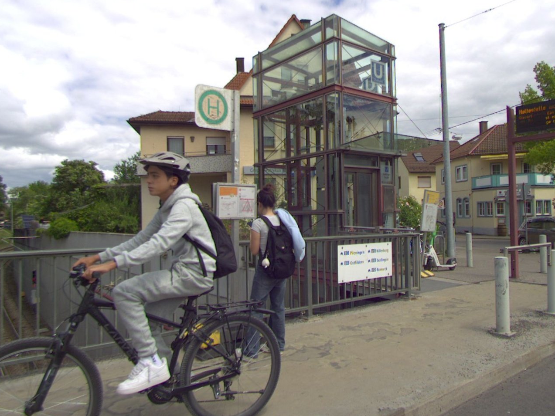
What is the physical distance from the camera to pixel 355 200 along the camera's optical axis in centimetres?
884

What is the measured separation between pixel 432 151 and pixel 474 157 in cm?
1624

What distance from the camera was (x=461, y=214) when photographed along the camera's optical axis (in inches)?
1643

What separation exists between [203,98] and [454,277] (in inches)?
254

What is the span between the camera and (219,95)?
4292 millimetres

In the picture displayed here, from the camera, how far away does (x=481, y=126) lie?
141ft

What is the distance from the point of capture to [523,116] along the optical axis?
8705mm

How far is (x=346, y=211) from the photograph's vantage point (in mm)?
10374

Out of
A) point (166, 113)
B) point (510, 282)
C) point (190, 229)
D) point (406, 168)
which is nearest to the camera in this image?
point (190, 229)

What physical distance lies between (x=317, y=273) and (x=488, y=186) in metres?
32.5

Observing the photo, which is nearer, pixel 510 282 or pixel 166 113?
pixel 510 282

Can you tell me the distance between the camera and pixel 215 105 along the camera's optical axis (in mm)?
4233

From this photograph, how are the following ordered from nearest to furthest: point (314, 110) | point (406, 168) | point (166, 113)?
point (314, 110)
point (166, 113)
point (406, 168)

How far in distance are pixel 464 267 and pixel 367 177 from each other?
3.32 meters

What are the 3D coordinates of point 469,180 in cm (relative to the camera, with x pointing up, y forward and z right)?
(243, 3924, 1770)

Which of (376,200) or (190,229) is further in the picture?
(376,200)

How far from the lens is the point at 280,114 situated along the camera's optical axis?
11.1 metres

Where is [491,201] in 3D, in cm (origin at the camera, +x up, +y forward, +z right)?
(57, 3662, 1842)

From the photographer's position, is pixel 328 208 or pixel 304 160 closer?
pixel 328 208

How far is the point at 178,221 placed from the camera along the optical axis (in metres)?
2.45

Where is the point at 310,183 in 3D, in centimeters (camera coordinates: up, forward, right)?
(64, 1171, 92)

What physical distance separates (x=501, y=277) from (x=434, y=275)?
4.56 feet

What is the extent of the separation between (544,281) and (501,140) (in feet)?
114
